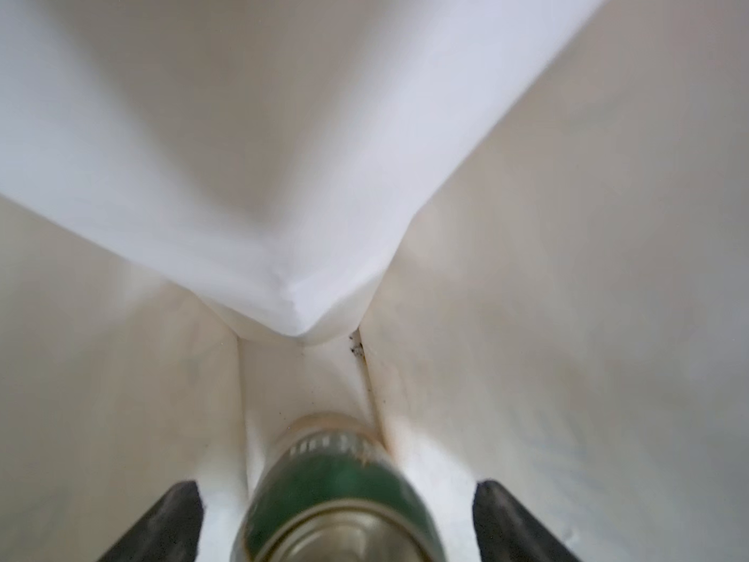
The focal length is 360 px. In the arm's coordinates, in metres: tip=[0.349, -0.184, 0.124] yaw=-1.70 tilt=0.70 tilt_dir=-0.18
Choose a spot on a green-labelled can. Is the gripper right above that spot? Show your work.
Green-labelled can: at (337, 549)
Going straight down, the gripper lands at: (335, 502)
Error right in the image ≈ 0.000 m
Error up in the image ≈ -0.011 m
Image right, in the arm's axes = (cos(yaw), sin(yaw)) = (cos(-1.70), sin(-1.70)) = (-0.129, -0.992)
Image up, in the arm's axes = (-sin(yaw), cos(yaw)) = (0.992, -0.129)
Move = error right × image right + error up × image up = 0.000 × (-0.129, -0.992) + (-0.011) × (0.992, -0.129) = (-0.011, 0.001) m
Target = tip + move = (0.349, -0.184) + (-0.011, 0.001) = (0.338, -0.183) m
Distance to move = √((-0.011)² + 0.001²) = 0.011 m
Lined up (within 0.02 m)? 0.011 < 0.02, so yes
